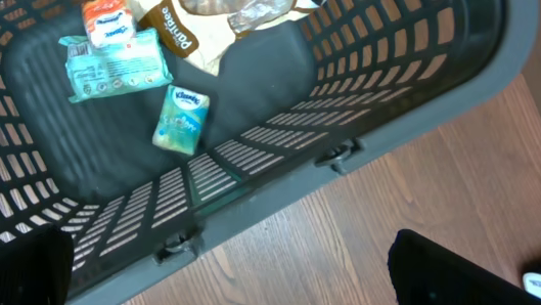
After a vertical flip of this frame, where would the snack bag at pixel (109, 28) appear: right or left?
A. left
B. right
A

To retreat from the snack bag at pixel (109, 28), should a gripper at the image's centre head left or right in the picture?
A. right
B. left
A

